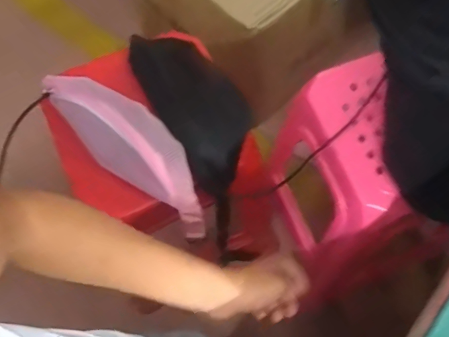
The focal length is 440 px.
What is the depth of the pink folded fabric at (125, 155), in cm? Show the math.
Edges: (43, 78), (205, 224)
Real size ≈ 32.3 cm
Size in the image = √((205 − 43)² + (224 − 78)²) = 218 px
Distance from the camera = focal length × real size / size in the image = 440 × 32.3 / 218 = 65.2 cm
